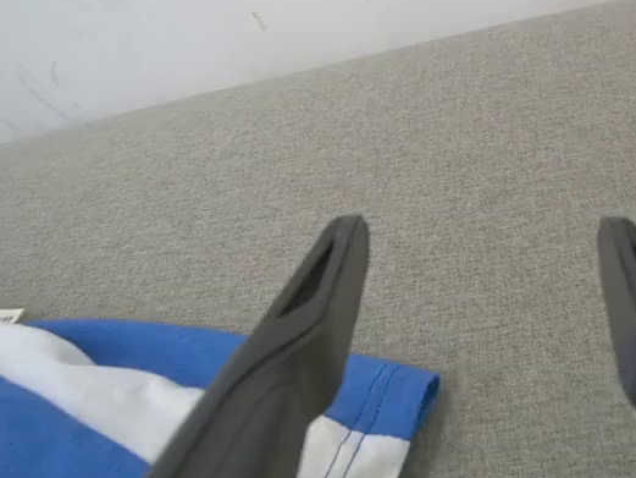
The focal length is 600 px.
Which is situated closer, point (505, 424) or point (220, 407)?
point (220, 407)

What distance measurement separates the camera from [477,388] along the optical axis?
20.9 centimetres

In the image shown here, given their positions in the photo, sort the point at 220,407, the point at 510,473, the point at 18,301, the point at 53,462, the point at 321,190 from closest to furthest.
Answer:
1. the point at 220,407
2. the point at 510,473
3. the point at 53,462
4. the point at 321,190
5. the point at 18,301

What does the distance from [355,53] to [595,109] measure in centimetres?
33.6

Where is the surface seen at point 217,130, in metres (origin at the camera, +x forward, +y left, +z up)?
(0.415, 0.063, 0.071)

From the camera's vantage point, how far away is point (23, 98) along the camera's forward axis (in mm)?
707

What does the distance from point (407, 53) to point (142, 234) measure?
0.672 ft

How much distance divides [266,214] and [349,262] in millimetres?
221

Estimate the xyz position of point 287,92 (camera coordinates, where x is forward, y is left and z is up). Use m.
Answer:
(0.432, 0.022, 0.102)

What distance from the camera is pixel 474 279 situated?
0.778ft

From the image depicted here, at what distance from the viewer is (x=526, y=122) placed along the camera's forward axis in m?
0.29

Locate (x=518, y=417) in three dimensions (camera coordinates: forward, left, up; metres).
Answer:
(0.197, -0.064, -0.059)

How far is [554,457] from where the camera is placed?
18.5 centimetres

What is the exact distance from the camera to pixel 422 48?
0.41 meters

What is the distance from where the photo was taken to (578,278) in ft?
0.71

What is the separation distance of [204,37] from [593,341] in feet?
1.66

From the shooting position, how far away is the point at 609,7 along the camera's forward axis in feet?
1.18

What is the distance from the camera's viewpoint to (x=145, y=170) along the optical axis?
0.40 meters

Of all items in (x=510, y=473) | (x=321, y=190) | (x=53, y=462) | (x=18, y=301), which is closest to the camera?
(x=510, y=473)

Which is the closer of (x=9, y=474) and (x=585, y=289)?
(x=585, y=289)

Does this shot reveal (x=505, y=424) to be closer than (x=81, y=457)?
Yes

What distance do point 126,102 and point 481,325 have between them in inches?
21.84

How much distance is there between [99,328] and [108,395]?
0.04 metres
